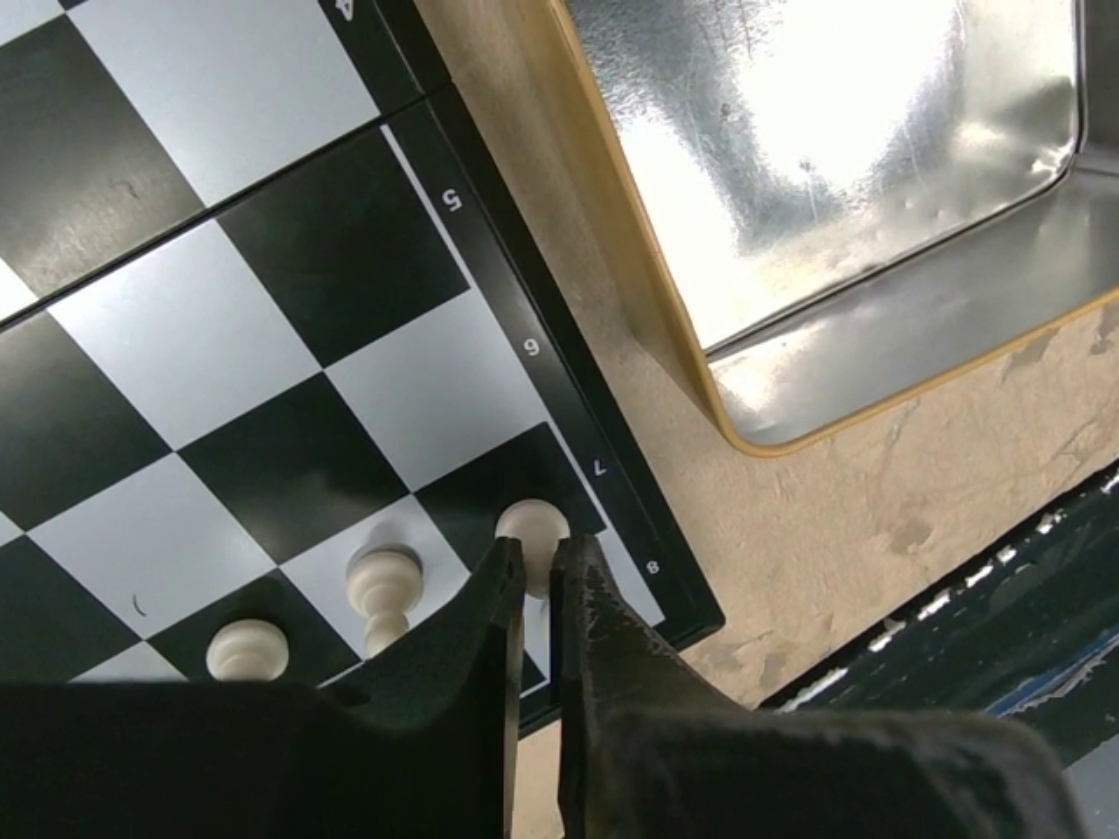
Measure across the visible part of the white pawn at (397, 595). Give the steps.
Real span ~ 1.4 cm
Opposite edges: (356, 609), (422, 587)
Span in pixels = sqrt((422 - 356)**2 + (609 - 587)**2) = 70 px
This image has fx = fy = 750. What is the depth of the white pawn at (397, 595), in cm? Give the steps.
Distance = focal length * real span / span in pixels = 750 * 1.4 / 70 = 15.0 cm
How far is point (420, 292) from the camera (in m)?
0.138
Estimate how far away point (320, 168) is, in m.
0.125
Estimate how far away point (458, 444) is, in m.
0.153
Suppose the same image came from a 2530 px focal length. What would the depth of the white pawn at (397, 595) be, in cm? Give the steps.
Distance = focal length * real span / span in pixels = 2530 * 1.4 / 70 = 50.6 cm
